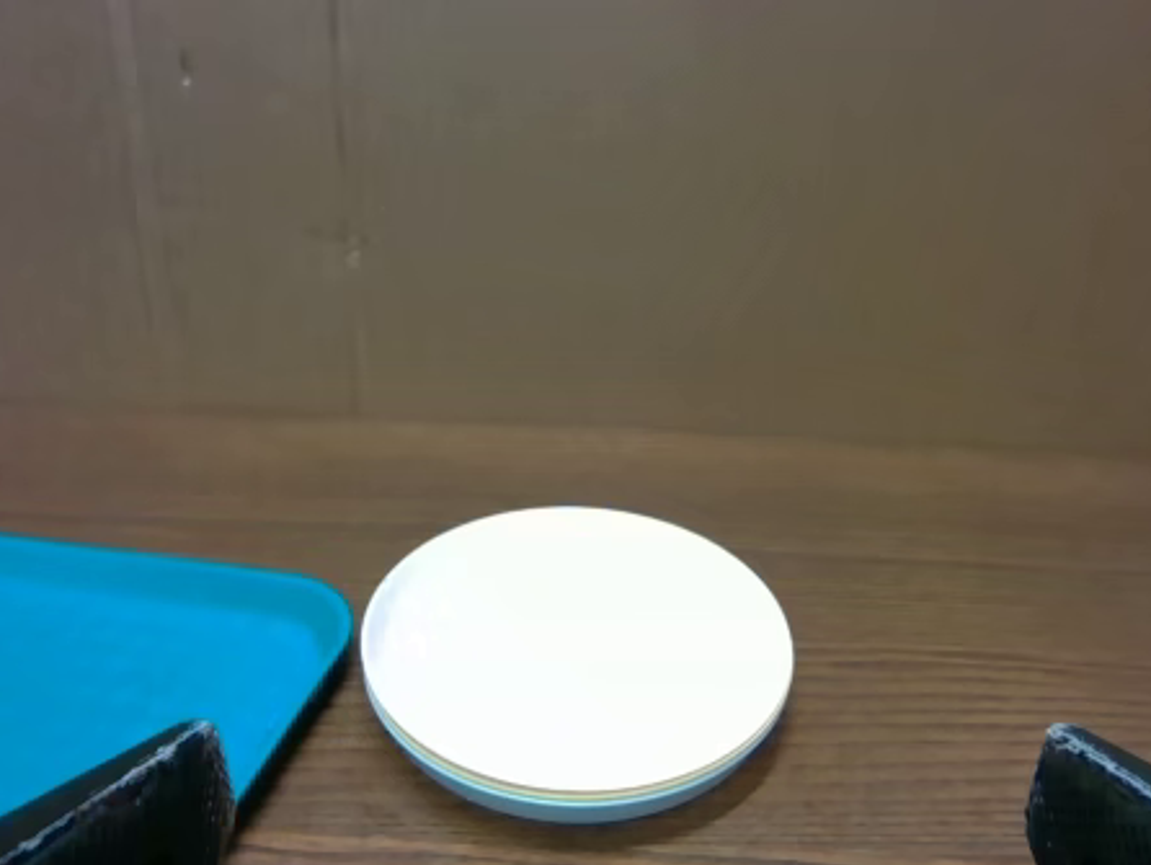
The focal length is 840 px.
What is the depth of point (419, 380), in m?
0.627
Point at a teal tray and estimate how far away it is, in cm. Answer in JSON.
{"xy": [9, 654], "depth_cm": 36.7}
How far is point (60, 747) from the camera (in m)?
0.321
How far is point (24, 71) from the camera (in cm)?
54.1
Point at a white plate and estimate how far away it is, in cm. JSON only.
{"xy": [576, 644], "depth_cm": 38.5}
